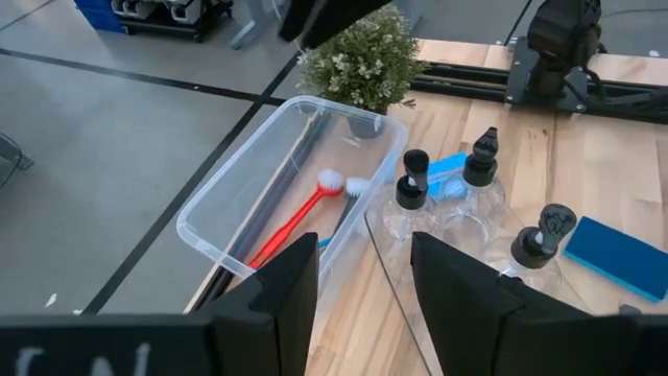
Is the gripper going to be short of the handle at <269, 244> even after moving 50 cm in the direction it points? Answer in JSON.
Answer: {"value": false}
How deep is the red brush relative to the fingertips, in the gripper's pointing direction (cm)? Answer in JSON.
Answer: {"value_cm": 40.9}
lateral offset of the handle at <269, 244> from the gripper fingers (cm)? Answer in JSON. Positive means right.
Answer: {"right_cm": -11.1}
